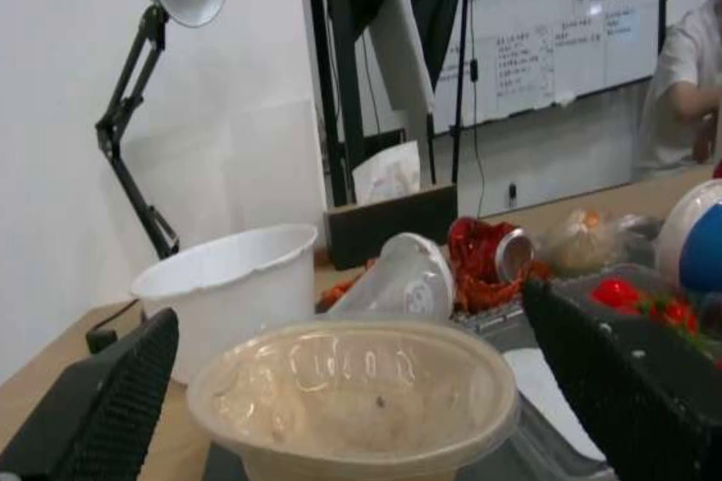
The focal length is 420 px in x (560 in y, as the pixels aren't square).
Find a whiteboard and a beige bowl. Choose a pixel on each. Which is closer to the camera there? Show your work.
Whiteboard: at (567, 29), depth ≈ 247.9 cm
Beige bowl: at (353, 421), depth ≈ 29.8 cm
Depths: 29.8 < 247.9
Closer to the camera: beige bowl
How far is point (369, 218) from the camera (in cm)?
70.5
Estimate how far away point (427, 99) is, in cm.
126.4
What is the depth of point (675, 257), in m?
0.379
